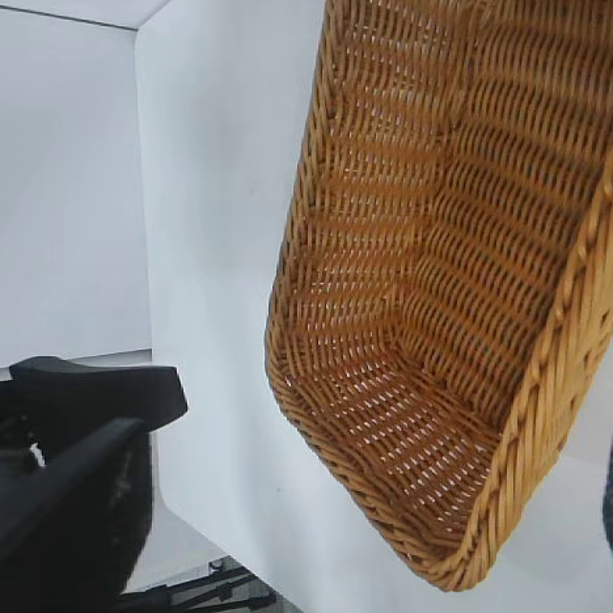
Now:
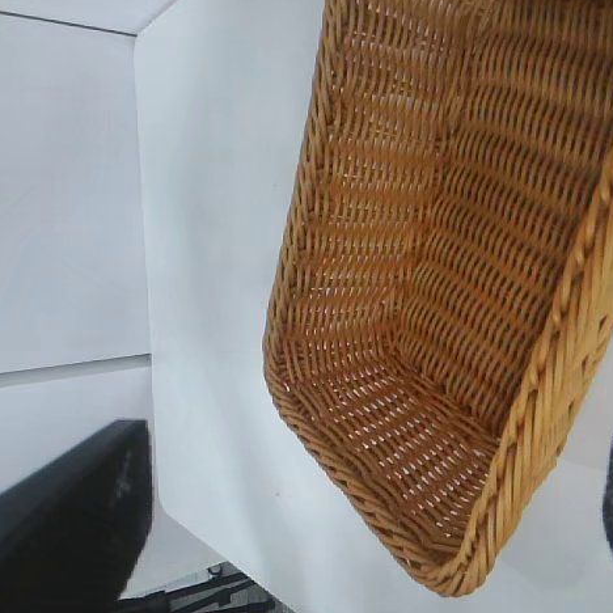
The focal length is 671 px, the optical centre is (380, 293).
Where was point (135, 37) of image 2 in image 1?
[136, 31]
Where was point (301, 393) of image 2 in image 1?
[303, 388]
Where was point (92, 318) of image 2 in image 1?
[93, 314]
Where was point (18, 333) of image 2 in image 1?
[20, 328]
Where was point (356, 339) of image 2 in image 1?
[358, 335]
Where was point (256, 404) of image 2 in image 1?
[257, 399]
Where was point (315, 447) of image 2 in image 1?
[316, 442]
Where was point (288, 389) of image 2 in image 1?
[290, 384]
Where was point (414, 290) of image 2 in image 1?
[416, 284]
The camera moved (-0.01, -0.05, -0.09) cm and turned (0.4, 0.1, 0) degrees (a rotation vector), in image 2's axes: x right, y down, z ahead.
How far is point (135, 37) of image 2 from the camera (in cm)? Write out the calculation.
Match in image 1: (136, 31)
Lens distortion: small
Without the rotation = (136, 31) rotated by (-0.4, -0.1, 0) degrees = (135, 36)
Disparity in y = 36 - 37 = -1 px, too small to triangulate
Depth ≈ 73.8 cm
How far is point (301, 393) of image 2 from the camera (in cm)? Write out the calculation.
Match in image 1: (303, 388)
Lens distortion: small
Without the rotation = (303, 388) rotated by (-0.4, -0.1, 0) degrees = (302, 393)
Disparity in x = 302 - 301 = 1 px, too small to triangulate
Depth ≈ 37.3 cm
